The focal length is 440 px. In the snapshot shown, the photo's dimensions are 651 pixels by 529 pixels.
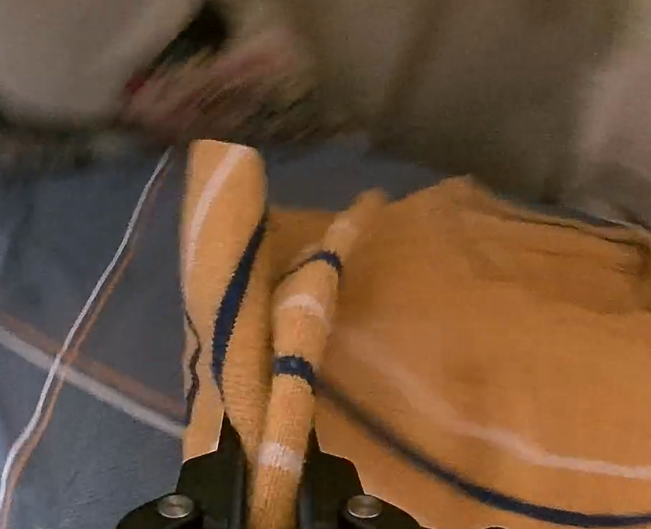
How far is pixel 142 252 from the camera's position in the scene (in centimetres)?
23.9

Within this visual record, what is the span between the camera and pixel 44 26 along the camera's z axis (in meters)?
0.133

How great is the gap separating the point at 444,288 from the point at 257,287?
0.103m

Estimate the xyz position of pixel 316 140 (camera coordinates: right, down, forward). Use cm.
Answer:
(-0.5, -8.0, 27.7)

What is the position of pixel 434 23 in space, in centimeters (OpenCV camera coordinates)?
(6.4, -13.2, 21.2)

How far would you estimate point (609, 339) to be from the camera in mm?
180

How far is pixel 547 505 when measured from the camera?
14.7 cm

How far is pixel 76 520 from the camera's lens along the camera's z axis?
0.546 feet

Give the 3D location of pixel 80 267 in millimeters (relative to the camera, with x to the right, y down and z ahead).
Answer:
(-149, -1, 238)

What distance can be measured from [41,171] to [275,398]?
0.276 m

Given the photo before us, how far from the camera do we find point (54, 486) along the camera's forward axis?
0.175 meters

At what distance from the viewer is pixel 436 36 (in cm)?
22.0

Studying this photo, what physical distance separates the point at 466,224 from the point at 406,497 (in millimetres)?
129

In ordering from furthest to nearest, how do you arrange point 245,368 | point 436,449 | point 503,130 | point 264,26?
1. point 503,130
2. point 264,26
3. point 436,449
4. point 245,368

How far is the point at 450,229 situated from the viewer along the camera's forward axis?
20.8cm

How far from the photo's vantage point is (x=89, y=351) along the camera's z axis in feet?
0.696

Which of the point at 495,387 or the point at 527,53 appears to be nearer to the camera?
the point at 495,387

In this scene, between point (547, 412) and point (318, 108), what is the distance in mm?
212

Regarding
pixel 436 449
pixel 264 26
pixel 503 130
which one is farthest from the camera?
pixel 503 130

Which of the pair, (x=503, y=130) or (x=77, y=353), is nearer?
(x=77, y=353)

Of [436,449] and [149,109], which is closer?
[436,449]

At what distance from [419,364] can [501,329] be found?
41mm

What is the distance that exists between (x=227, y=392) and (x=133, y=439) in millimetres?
123
